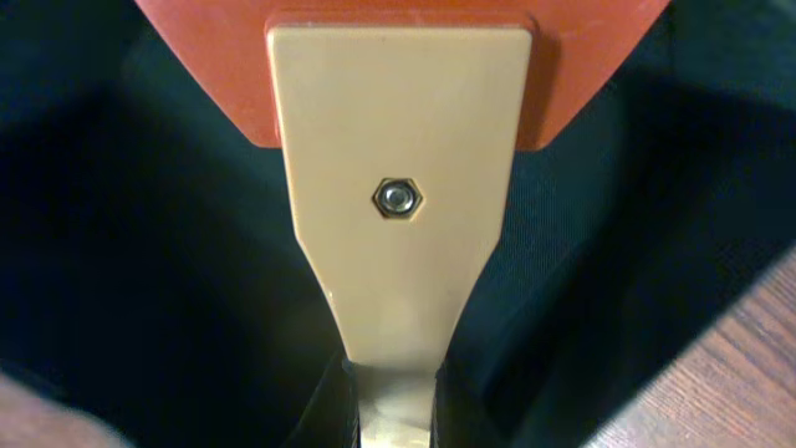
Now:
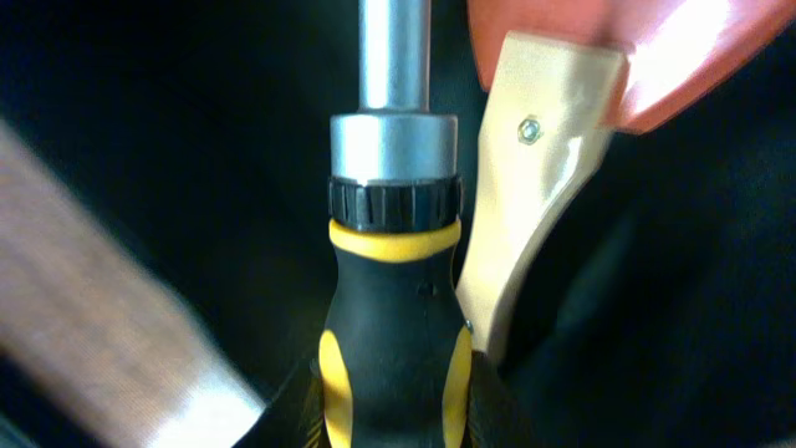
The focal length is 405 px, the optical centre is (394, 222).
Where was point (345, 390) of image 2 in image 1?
moved
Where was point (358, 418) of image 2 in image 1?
moved
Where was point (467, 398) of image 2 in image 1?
on the gripper
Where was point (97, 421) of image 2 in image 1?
out of view
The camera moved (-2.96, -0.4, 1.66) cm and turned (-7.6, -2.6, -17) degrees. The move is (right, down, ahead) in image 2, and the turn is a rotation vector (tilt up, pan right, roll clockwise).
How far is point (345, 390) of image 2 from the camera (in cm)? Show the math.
Same point in image 1: it moved, so can't triangulate
Depth ≈ 7.3 cm
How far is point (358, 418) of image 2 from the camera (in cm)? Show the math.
Same point in image 1: it moved, so can't triangulate
Depth ≈ 7.2 cm
